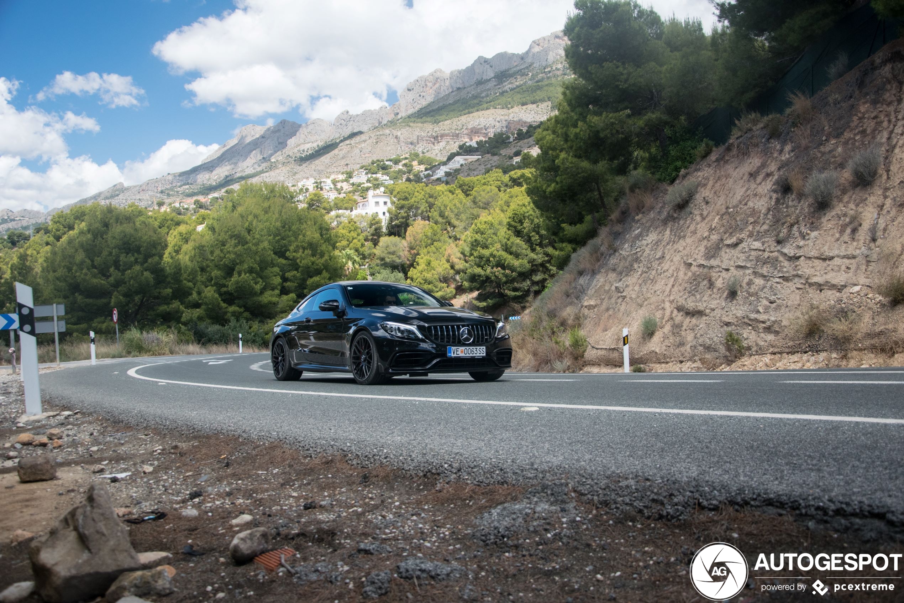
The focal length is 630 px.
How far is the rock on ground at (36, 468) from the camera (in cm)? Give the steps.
Edges: (17, 468), (55, 468)
Real span ~ 26.9 cm
Span in pixels = 55 - 17 = 38 px
Distance = focal length * real span / span in pixels = 630 * 26.9 / 38 = 446.0 cm
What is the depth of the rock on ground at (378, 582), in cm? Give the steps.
Edges: (364, 584), (390, 584)
Real span ~ 9.5 cm
Span in pixels = 390 - 364 = 26 px
Distance = focal length * real span / span in pixels = 630 * 9.5 / 26 = 230.2 cm
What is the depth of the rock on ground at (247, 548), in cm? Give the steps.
Edges: (230, 554), (270, 535)
Real span ~ 18.9 cm
Span in pixels = sqrt((270 - 230)**2 + (554 - 535)**2) = 44 px
Distance = focal length * real span / span in pixels = 630 * 18.9 / 44 = 270.6 cm
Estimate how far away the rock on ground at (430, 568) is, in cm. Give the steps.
Edges: (396, 566), (465, 571)
Real span ~ 26.1 cm
Span in pixels = sqrt((465 - 396)**2 + (571 - 566)**2) = 69 px
Distance = focal length * real span / span in pixels = 630 * 26.1 / 69 = 238.3 cm
